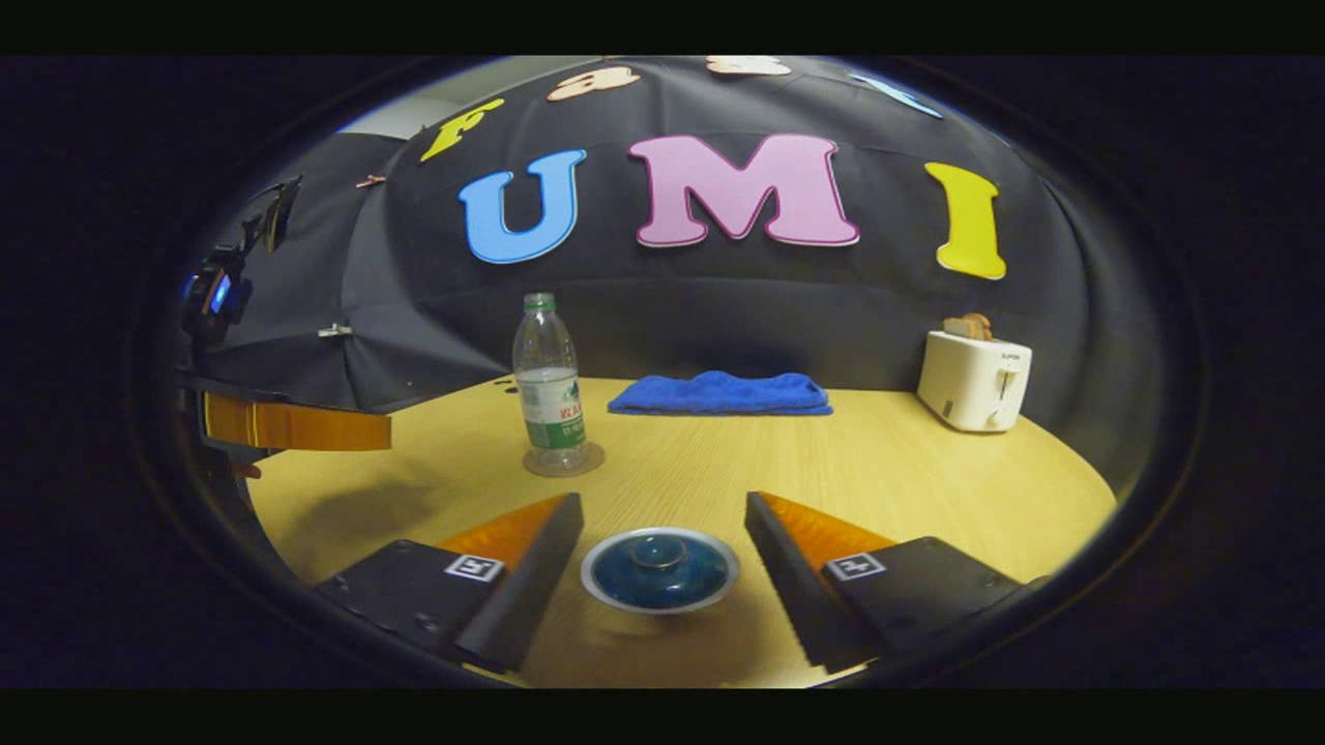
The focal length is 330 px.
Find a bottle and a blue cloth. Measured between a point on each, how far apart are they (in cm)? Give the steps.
Bottle: pixel (545, 365), depth ~ 33.2 cm
Blue cloth: pixel (719, 394), depth ~ 55.8 cm
Difference across the image ~ 22.5 cm
Depth difference = 55.8 - 33.2 = 22.6 cm
Straight-line distance = sqrt(difference across the image**2 + depth difference**2) = sqrt(22.5**2 + 22.6**2) = 31.9 cm
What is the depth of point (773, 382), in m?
0.589
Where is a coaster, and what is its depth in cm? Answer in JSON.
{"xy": [595, 458], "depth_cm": 39.2}
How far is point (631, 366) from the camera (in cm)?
68.9
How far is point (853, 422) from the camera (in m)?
0.445
